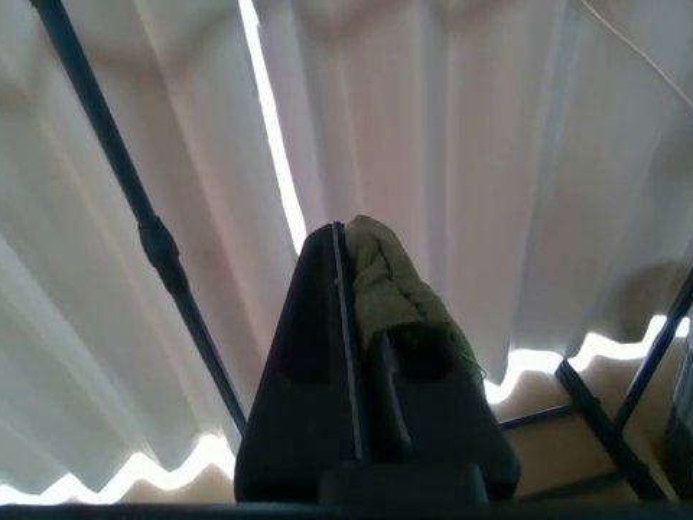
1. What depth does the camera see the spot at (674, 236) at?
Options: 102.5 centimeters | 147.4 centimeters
102.5 centimeters
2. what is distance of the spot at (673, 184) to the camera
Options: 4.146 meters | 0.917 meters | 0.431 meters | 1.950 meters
0.917 meters
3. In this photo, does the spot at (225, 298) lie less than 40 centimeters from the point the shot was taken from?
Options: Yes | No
No
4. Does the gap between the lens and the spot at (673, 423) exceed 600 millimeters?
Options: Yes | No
Yes
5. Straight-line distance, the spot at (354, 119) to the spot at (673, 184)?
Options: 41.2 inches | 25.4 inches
25.4 inches
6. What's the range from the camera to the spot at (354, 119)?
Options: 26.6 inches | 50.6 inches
26.6 inches
